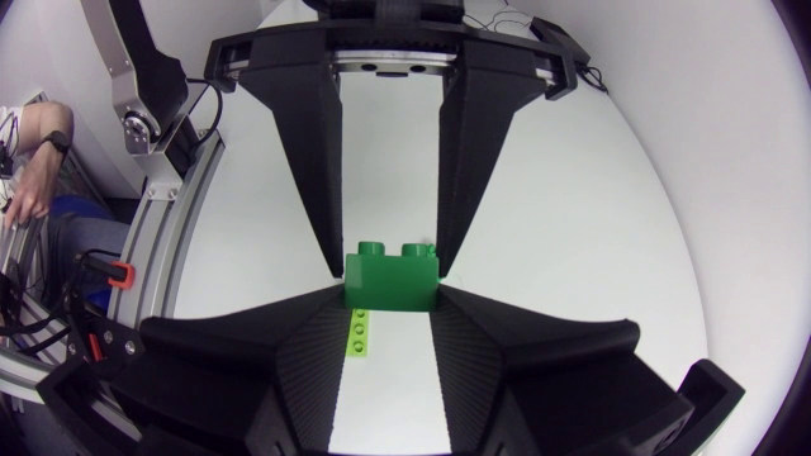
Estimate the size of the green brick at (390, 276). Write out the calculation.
Physical size ≈ 3.3 cm
Edge pixels: (344, 275), (440, 278)
Size in the image = √((440 − 344)² + (278 − 275)²) = 96 px
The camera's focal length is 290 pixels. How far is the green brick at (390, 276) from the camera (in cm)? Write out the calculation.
Depth = focal length × physical size / size in the image = 290 × 3.3 / 96 = 10.0 cm
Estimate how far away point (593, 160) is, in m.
0.440
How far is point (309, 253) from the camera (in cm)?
29.4
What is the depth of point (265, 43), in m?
0.085
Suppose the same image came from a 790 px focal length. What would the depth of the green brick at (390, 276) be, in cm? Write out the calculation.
Depth = focal length × physical size / size in the image = 790 × 3.3 / 96 = 27.2 cm
